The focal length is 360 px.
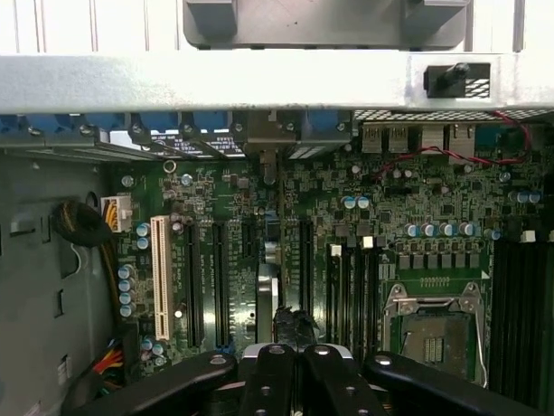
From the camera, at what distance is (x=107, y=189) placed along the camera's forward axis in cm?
25.1

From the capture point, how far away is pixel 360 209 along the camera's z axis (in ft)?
0.839

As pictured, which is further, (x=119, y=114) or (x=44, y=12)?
(x=44, y=12)

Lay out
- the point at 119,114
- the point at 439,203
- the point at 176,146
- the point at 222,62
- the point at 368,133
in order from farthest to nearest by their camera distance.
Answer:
the point at 439,203 > the point at 368,133 > the point at 176,146 > the point at 119,114 > the point at 222,62

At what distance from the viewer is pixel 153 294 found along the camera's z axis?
0.256 metres

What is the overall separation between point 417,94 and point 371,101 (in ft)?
0.046

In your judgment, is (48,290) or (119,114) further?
(48,290)

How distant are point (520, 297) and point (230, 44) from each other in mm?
286

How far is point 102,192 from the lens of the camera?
0.247 metres

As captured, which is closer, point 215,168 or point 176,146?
point 176,146

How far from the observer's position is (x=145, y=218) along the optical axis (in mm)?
252

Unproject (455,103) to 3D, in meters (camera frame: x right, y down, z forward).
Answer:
(0.053, -0.031, 0.105)

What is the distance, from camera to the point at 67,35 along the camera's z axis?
26.5 cm

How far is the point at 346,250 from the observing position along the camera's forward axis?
24.5cm

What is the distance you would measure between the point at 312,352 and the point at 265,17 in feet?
0.785

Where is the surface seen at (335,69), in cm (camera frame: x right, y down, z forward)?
(1.7, -4.0, 10.2)

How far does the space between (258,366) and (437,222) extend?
0.206 metres

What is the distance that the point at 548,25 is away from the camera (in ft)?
0.901

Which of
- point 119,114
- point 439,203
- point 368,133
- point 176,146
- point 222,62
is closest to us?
point 222,62

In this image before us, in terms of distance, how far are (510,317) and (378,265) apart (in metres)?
0.109

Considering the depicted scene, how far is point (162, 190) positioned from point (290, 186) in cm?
9.1

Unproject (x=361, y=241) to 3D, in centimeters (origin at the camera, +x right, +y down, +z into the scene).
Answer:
(5.8, 2.3, 24.5)

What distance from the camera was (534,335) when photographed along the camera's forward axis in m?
0.264
